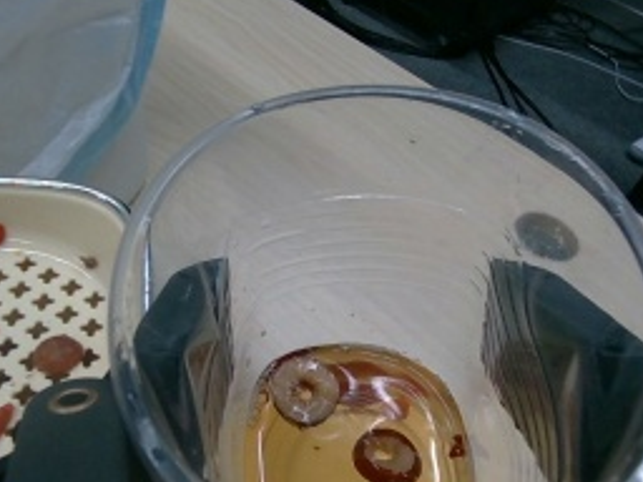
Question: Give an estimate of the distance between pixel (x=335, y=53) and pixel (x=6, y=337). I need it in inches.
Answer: approx 17.1 in

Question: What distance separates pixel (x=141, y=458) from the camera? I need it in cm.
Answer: The camera is 6.5 cm from pixel (x=141, y=458).

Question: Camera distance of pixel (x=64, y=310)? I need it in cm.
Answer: 19.9 cm from the camera.

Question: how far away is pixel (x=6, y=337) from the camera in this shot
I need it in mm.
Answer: Looks like 188 mm.

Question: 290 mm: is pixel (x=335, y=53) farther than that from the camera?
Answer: Yes.

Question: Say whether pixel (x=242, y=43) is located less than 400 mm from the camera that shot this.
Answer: No.

